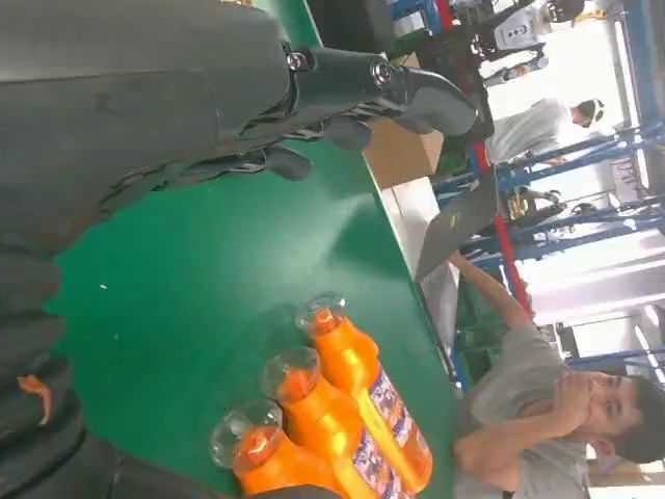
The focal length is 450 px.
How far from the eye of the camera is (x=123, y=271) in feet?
1.13

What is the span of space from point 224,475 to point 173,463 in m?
0.06

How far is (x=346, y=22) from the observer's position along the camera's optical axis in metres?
0.87

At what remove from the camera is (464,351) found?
329.4 centimetres

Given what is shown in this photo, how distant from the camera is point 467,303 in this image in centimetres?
325.0

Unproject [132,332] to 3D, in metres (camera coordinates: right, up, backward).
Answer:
(-0.144, -0.060, -0.335)

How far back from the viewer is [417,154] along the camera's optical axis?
0.90 m

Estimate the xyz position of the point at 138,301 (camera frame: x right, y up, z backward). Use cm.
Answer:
(-14.5, -4.0, -34.9)

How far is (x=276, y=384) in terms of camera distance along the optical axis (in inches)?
17.70

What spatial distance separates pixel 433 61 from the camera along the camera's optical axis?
74.14 inches

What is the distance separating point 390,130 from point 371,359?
0.51m

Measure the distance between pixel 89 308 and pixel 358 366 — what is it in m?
0.30

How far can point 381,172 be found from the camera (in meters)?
0.94

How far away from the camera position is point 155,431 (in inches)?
12.85

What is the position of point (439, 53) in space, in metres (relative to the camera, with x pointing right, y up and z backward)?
(0.449, 0.821, -1.857)
